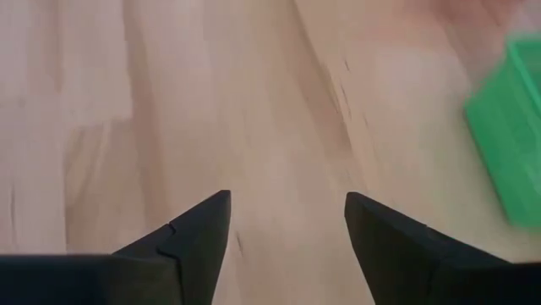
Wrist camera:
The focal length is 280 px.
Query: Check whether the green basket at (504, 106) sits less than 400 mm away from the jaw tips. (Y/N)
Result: Y
